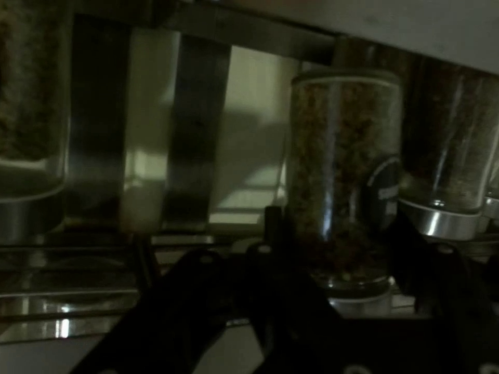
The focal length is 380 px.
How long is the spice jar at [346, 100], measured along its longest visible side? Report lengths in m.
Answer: 0.08
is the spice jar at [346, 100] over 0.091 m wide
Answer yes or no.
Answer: no
